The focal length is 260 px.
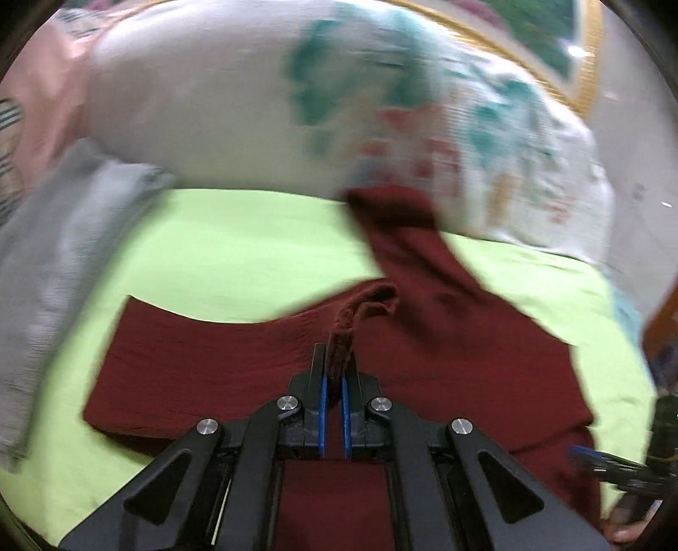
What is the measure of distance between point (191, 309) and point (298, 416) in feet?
0.741

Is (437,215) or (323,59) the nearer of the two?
(323,59)

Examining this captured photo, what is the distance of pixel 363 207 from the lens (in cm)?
36.2

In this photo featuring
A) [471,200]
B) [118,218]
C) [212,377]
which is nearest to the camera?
[212,377]

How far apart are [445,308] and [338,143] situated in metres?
0.281

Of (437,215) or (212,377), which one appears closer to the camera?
(212,377)

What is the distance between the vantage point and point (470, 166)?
37.9cm

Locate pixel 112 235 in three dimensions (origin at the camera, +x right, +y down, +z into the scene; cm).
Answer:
(-29.6, -6.6, 25.2)

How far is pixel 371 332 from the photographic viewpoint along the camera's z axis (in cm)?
28.0

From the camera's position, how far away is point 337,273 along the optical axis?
1.082 ft

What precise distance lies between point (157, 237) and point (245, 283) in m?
0.152

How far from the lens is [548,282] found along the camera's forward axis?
17.01 inches

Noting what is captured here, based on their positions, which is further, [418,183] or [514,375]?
[418,183]

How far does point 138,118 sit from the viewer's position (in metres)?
0.268

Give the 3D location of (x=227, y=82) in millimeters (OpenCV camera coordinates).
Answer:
(-150, -287, 264)

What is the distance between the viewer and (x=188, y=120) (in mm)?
293

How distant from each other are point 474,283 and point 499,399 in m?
0.182

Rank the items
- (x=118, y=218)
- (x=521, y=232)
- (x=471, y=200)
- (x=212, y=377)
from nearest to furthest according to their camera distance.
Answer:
(x=212, y=377), (x=118, y=218), (x=471, y=200), (x=521, y=232)

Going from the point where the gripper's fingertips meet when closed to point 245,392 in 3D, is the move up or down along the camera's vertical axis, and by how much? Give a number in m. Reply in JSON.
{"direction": "down", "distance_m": 0.057}

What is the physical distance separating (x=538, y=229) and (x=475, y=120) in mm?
323

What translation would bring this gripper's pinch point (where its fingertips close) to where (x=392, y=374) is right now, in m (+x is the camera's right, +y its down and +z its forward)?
(0.060, 0.057, 0.123)

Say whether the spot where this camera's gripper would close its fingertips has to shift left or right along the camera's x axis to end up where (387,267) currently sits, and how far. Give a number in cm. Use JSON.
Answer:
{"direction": "right", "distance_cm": 7.0}

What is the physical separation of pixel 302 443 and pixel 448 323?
286mm

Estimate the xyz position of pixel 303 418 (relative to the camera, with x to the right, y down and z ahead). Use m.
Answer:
(-0.010, 0.042, 0.075)

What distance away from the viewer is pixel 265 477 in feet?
0.154

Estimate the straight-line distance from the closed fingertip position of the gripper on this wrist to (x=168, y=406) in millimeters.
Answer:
165

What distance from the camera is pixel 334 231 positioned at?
373 mm
